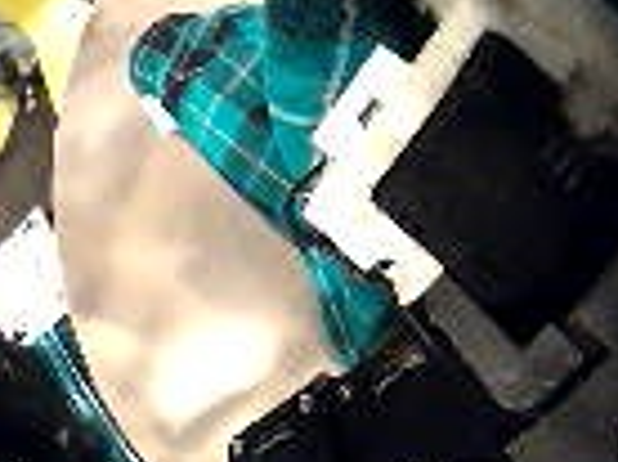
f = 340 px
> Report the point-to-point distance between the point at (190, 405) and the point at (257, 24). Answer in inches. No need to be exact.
12 inches
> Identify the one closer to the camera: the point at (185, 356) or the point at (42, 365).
The point at (185, 356)
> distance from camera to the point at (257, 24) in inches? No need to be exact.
8 inches
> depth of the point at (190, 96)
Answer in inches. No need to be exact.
8 inches
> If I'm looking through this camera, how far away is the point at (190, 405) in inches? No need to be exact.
11 inches
